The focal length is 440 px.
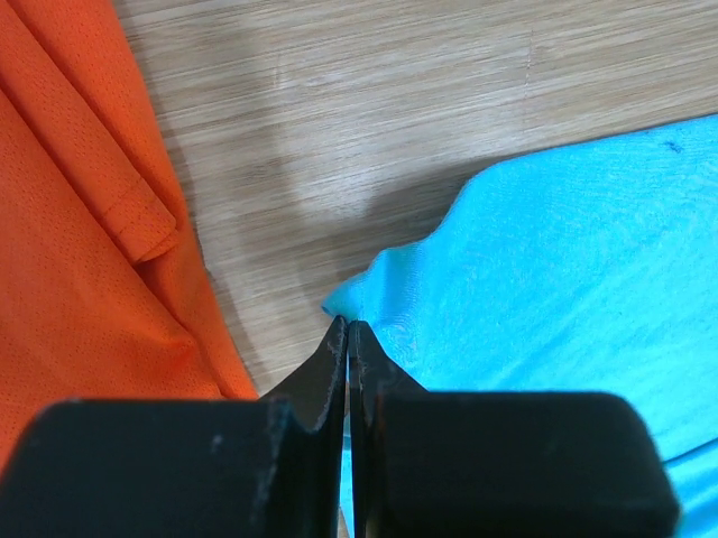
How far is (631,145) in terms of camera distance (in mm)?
182

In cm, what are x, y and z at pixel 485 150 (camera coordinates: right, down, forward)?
(4.8, -4.7, 17.0)

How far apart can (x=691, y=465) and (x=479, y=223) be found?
257mm

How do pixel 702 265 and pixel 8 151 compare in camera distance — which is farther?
pixel 702 265

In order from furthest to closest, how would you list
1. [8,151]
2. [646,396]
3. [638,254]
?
1. [646,396]
2. [638,254]
3. [8,151]

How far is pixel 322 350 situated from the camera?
0.112 metres

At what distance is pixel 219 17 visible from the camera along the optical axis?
13.3cm

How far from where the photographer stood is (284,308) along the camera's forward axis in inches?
7.09

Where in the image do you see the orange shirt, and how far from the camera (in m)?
(79,224), 0.128 m

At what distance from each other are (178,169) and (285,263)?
51 mm

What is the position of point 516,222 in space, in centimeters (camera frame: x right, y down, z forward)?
(6.6, -2.1, 18.6)

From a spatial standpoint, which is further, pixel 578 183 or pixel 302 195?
pixel 578 183

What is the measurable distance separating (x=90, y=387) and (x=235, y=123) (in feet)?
0.331

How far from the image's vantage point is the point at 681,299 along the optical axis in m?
0.227

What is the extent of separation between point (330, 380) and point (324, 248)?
0.088 metres

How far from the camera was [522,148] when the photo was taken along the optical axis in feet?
0.567

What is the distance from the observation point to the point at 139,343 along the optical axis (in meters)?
0.146

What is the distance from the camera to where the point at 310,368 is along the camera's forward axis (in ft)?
0.324
